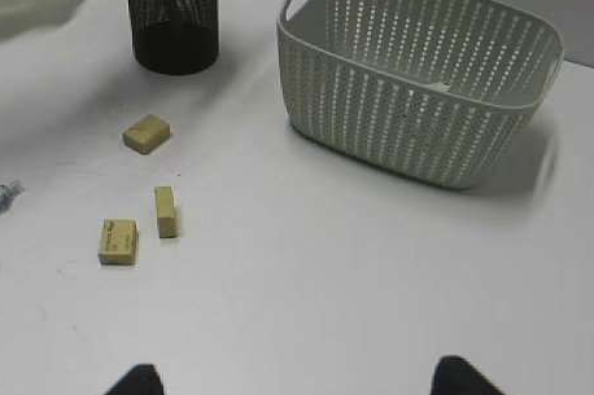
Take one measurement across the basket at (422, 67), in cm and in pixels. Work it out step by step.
True span ≈ 19.1 cm
Opposite edges: (277, 29), (531, 117)
Span in the image = sqrt((531 - 277)^2 + (117 - 29)^2) = 269 px
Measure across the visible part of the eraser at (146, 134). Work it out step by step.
True span ≈ 3.5 cm
Opposite edges: (130, 147), (165, 121)
Span in the image = sqrt((165 - 130)^2 + (147 - 121)^2) = 44 px
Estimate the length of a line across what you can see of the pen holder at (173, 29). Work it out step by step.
True span ≈ 7.4 cm
Opposite edges: (131, 33), (218, 33)
Span in the image = 218 - 131 = 87 px
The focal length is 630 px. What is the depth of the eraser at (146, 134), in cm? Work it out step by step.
Depth = focal length * true span / span in the image = 630 * 3.5 / 44 = 50.1 cm
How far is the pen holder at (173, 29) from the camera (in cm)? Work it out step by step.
Depth = focal length * true span / span in the image = 630 * 7.4 / 87 = 53.6 cm
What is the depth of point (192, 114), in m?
0.533
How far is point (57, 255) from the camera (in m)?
0.425
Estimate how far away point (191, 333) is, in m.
0.396
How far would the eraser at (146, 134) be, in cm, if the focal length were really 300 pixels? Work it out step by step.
Depth = focal length * true span / span in the image = 300 * 3.5 / 44 = 23.9 cm
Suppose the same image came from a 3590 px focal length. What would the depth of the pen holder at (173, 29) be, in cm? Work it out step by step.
Depth = focal length * true span / span in the image = 3590 * 7.4 / 87 = 305.4 cm
